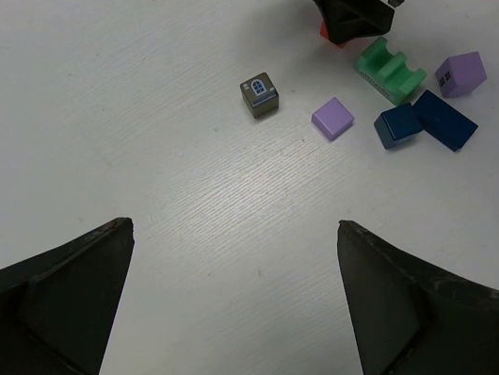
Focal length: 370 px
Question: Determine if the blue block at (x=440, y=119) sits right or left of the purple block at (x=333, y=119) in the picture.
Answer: right

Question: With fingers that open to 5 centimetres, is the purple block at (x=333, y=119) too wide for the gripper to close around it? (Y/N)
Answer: N

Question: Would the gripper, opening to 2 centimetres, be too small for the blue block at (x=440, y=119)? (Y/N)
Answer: Y

